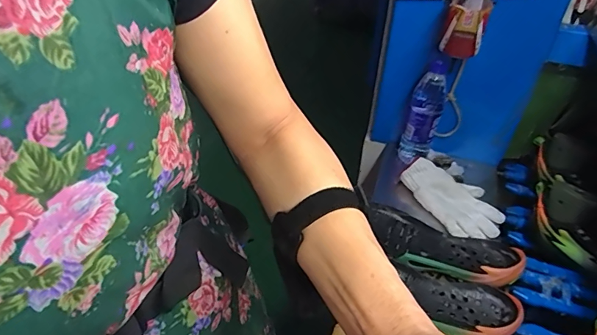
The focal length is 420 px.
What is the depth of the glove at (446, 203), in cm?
79.6
